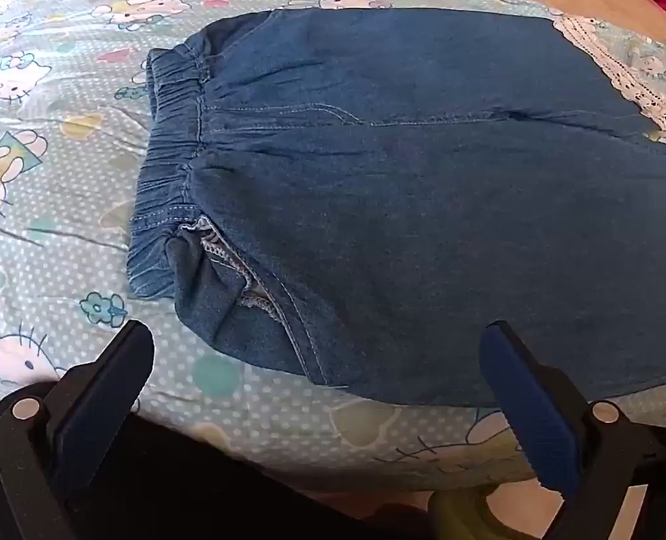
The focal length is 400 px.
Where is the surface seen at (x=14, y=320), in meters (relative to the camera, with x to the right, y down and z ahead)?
(-0.182, 0.036, 0.177)

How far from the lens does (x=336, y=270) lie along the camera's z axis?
0.18 metres

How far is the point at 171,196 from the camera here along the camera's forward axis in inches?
7.56

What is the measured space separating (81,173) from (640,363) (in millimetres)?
371

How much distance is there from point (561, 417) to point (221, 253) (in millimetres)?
148

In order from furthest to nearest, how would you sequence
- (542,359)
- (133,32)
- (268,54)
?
1. (133,32)
2. (268,54)
3. (542,359)

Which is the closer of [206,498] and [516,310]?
[206,498]

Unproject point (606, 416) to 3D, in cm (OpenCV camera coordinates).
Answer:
(5.8, 3.3, 6.6)

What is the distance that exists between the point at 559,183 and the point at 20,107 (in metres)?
0.44

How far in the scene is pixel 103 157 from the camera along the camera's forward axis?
9.02 inches

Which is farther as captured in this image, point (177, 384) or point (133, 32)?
point (133, 32)

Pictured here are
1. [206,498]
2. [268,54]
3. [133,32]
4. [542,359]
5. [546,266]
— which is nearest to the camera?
[206,498]

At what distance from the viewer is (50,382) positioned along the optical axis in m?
0.17

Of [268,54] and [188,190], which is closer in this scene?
[188,190]

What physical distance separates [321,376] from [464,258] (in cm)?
9.5

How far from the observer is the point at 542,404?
77mm

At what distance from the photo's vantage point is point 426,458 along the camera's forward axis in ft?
0.61

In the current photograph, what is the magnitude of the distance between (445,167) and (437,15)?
23.9 cm

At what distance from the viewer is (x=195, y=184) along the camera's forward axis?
0.19 m

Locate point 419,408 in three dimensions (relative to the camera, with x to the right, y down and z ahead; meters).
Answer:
(0.042, 0.067, 0.183)

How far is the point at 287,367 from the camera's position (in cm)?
16.9

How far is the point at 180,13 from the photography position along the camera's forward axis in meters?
0.34

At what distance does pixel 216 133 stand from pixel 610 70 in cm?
45.0
